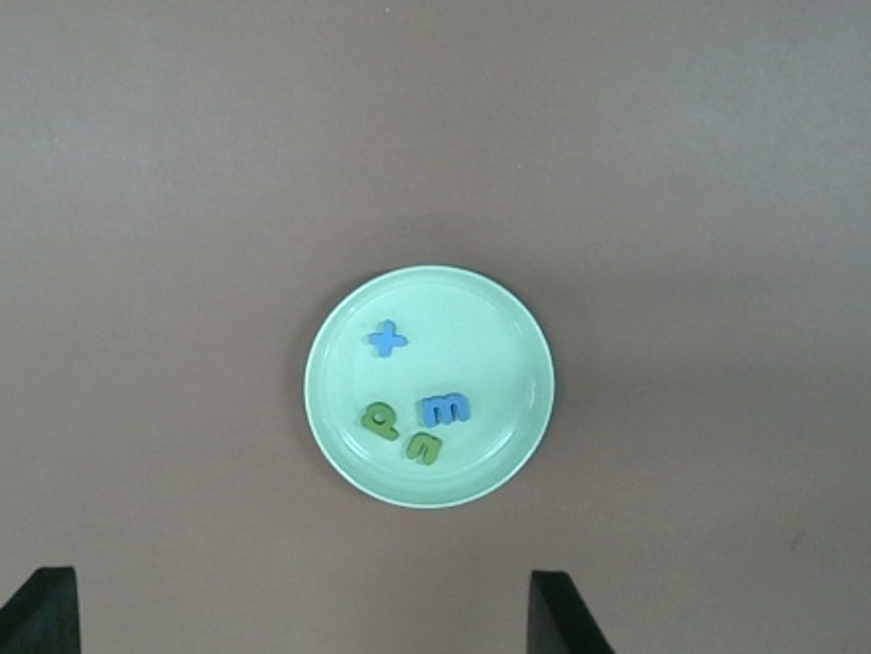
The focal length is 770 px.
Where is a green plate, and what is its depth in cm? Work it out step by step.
Pixel: (430, 371)
Edges: (306, 387), (554, 387)
Apparent size = 554 - 306 = 248 px
Actual size ≈ 19.9 cm
Distance from the camera = focal length · actual size / apparent size = 770 · 19.9 / 248 = 61.8 cm
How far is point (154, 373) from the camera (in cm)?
63.5
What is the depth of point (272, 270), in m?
0.623
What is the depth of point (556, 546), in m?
0.664
